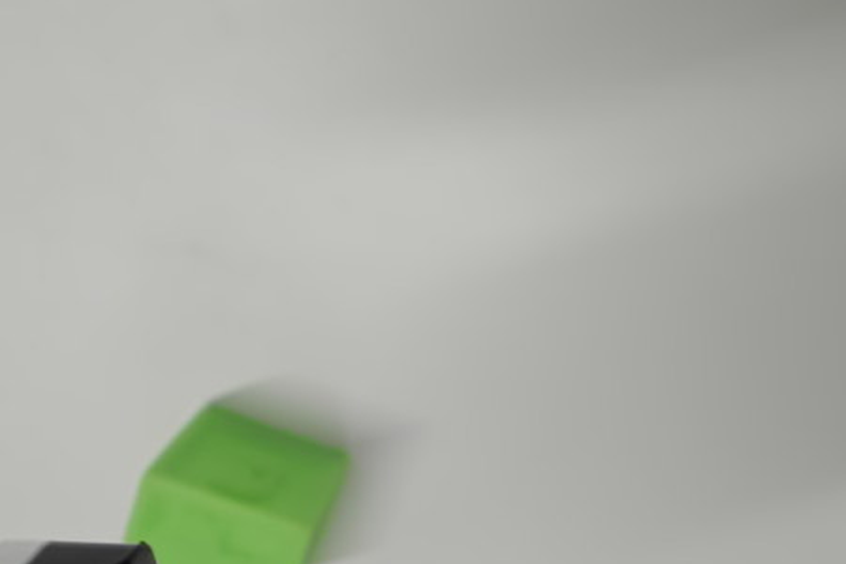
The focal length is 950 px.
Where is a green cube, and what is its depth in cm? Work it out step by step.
Position in the image: (234, 502)
Edges: (140, 491), (306, 562)
Size in the image = sqrt((306 - 140)**2 + (562 - 491)**2) = 181 px
Physical size ~ 5.6 cm
Distance from the camera = focal length * physical size / size in the image = 950 * 5.6 / 181 = 29.4 cm
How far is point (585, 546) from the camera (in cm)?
36.2
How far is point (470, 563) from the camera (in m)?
0.36
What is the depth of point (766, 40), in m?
0.30
